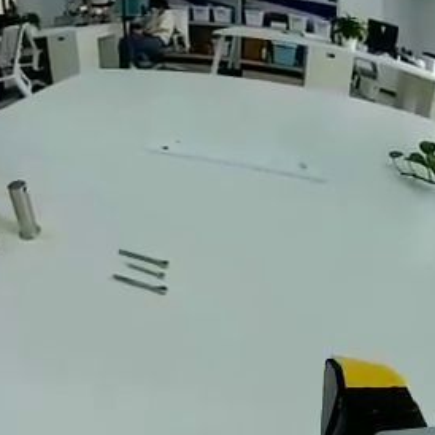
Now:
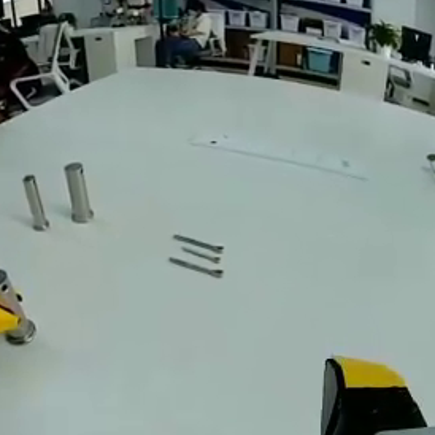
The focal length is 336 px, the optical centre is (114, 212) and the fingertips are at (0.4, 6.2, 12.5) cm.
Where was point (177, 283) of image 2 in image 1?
[120, 302]
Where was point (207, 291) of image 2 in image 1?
[149, 309]
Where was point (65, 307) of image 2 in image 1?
[9, 329]
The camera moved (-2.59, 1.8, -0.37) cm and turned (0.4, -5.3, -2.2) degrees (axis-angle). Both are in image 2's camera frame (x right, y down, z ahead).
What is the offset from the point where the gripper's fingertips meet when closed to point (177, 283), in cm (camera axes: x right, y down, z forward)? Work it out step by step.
Match in image 1: (120, 302)
Lens distortion: too large to triangulate
Depth by eye ≈ 28.2 cm
Right of the camera ≈ 5.4 cm
Down from the camera ≈ 6.1 cm
Offset = (right, down, depth) - fingertips = (5.4, 6.1, 28.2) - (0.4, 6.2, 12.5) = (5.0, -0.1, 15.7) cm
Is that point where the fingertips would close? no
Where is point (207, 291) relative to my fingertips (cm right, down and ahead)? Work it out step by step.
Match in image 1: (149, 309)
Lens distortion: too large to triangulate
Depth by eye ≈ 27.0 cm
Right of the camera ≈ 7.8 cm
Down from the camera ≈ 6.6 cm
Offset = (right, down, depth) - fingertips = (7.8, 6.6, 27.0) - (0.4, 6.2, 12.5) = (7.4, 0.4, 14.5) cm
Is that point where the fingertips would close? no
